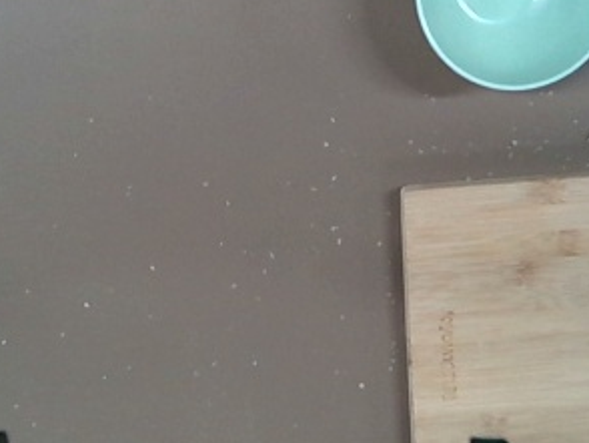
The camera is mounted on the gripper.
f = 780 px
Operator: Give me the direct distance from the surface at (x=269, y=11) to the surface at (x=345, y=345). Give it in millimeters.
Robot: 239mm
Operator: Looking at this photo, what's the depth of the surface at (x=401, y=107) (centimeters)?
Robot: 51.0cm
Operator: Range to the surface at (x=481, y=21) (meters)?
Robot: 0.483m
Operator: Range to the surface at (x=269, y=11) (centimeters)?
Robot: 49.4cm
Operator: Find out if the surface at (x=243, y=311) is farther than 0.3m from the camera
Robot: yes
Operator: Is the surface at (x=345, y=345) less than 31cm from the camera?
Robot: no
